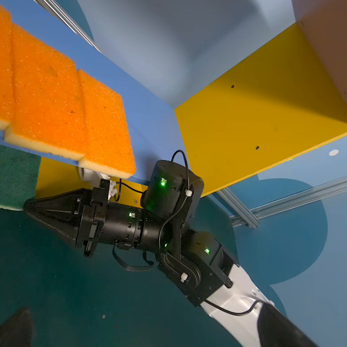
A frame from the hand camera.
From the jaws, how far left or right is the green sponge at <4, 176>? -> Left: 17.4 centimetres.
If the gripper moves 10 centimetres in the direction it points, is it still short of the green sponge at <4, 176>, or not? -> Yes.
